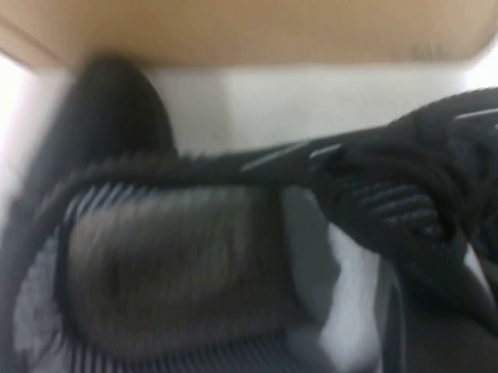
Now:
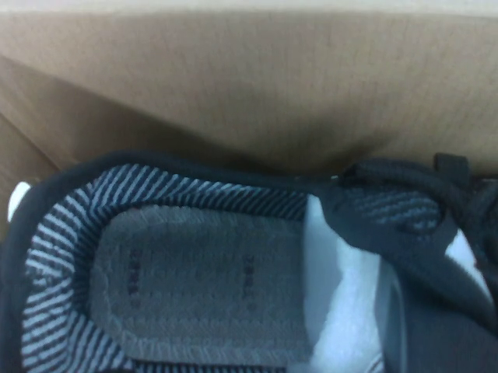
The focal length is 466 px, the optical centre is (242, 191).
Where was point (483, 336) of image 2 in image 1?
on the gripper
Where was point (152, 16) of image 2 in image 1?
out of view
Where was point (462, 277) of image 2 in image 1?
on the gripper
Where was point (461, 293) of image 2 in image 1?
on the gripper
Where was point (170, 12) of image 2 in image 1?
out of view
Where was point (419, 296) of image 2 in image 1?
on the gripper
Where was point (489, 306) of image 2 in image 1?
on the gripper
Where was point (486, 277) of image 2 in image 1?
on the gripper
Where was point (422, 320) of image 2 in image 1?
on the gripper
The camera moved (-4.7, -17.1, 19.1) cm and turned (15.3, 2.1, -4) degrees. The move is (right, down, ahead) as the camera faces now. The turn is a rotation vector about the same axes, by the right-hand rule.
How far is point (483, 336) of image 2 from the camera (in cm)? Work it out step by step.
Same point in image 1: it moves with the camera, so can't triangulate
Estimated depth ≈ 7.8 cm
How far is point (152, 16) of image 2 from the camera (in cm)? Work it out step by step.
Same point in image 1: out of view, so can't triangulate
Estimated depth ≈ 14.4 cm
